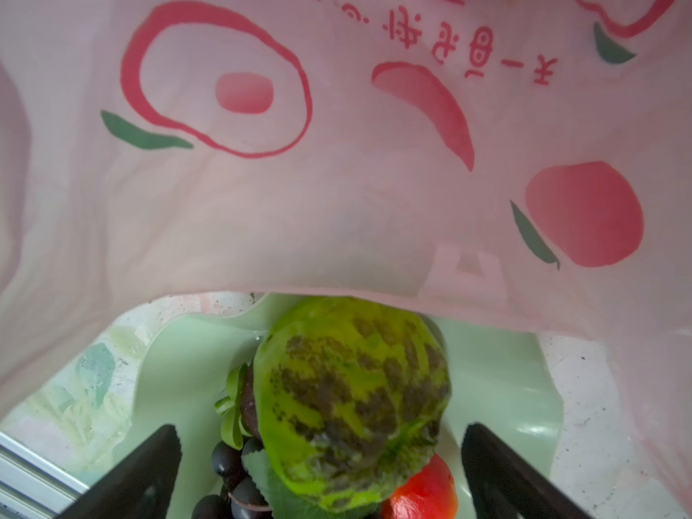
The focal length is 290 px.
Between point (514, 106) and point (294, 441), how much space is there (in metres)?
0.18

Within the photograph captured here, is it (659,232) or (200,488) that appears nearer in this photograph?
(200,488)

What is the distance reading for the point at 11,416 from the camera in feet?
0.57

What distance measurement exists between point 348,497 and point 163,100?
0.18m

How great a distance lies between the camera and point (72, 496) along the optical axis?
0.656ft

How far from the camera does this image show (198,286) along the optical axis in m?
0.17

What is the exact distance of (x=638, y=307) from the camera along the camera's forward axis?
0.724 feet

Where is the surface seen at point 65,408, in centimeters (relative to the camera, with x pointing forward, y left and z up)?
(17.8, 19.2, -9.5)

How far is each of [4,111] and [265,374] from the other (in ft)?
0.59

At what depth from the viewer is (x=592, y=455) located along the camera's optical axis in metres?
0.26

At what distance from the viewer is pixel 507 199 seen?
18.3cm

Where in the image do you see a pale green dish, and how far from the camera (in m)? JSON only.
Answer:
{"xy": [184, 359], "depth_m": 0.124}

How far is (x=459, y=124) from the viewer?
0.547 ft

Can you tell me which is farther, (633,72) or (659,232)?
(659,232)

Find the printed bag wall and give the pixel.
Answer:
(319, 180)

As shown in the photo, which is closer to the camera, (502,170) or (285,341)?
(285,341)

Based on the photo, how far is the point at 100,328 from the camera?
0.17 meters

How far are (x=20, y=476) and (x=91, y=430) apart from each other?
74 millimetres

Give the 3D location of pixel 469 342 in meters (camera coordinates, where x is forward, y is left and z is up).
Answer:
(0.157, -0.064, -0.042)
